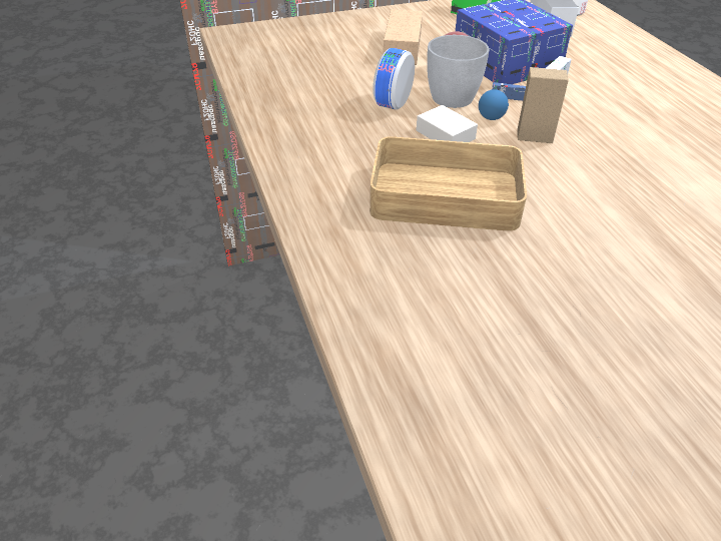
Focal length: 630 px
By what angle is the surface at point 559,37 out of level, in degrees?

Around 90 deg

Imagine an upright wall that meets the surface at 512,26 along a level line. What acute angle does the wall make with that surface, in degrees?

Around 90 deg

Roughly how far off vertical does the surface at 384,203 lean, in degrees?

Around 0 deg

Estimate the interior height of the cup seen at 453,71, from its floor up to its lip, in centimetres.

Around 7.6 centimeters

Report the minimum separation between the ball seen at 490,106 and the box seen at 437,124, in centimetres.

Around 4.1 centimeters

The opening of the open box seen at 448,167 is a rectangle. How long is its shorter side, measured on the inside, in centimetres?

Around 11.7 centimeters

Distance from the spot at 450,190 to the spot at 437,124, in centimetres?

Around 12.7 centimeters

